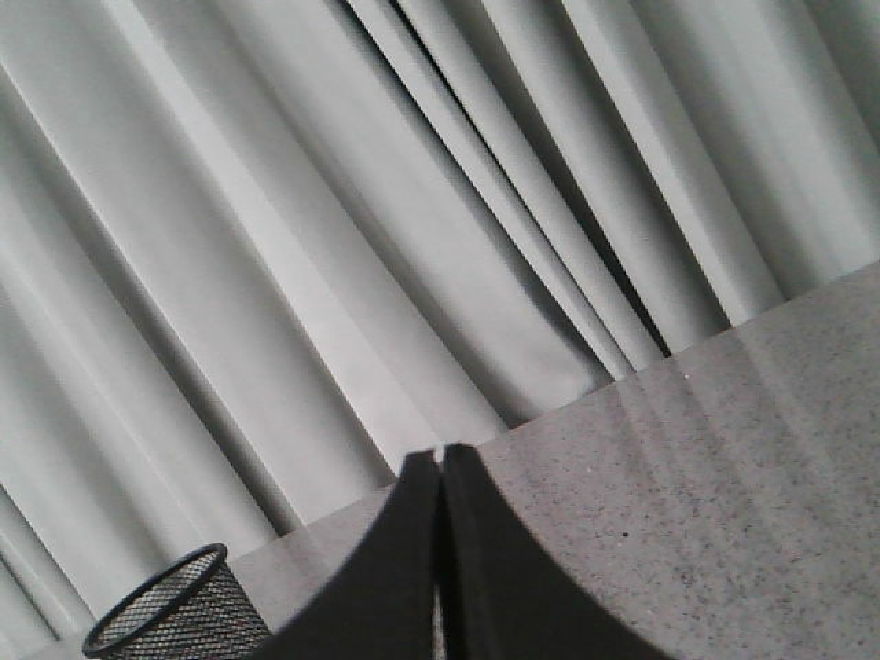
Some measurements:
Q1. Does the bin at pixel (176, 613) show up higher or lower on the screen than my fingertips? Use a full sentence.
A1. In the photo, the bin at pixel (176, 613) appears lower than the fingertips.

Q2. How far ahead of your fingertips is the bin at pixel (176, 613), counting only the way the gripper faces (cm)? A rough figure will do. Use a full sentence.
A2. The axial distance from the jaws to the bin at pixel (176, 613) is 19 cm.

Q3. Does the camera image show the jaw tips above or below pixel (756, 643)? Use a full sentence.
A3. The jaw tips appear above pixel (756, 643) in the camera image.

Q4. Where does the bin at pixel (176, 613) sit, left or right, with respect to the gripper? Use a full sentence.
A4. From the hand's current position, the bin at pixel (176, 613) is to the left.

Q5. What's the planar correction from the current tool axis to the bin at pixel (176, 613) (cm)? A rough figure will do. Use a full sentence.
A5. The alignment correction needed for the bin at pixel (176, 613) in gripper coordinates is 14 cm to the left and 21 cm down.

